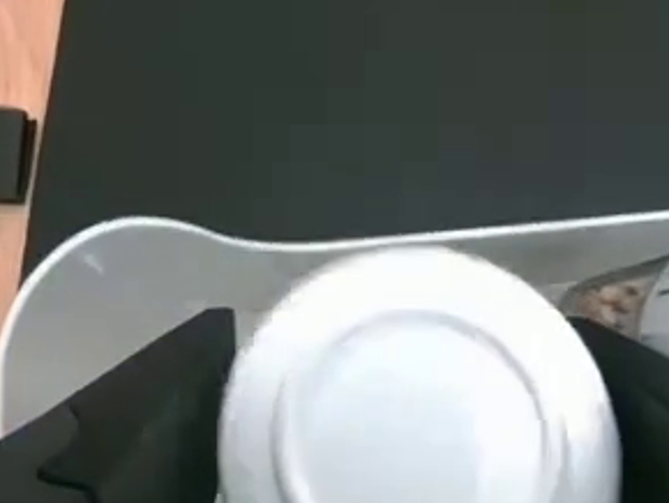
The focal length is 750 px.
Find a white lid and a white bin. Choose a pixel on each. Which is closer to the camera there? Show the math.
White lid: pixel (423, 446), depth ≈ 8.0 cm
White bin: pixel (139, 273), depth ≈ 14.2 cm
Comparison: 8.0 < 14.2
Closer: white lid
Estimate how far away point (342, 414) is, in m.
0.081
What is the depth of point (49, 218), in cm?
20.3
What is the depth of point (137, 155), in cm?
21.0
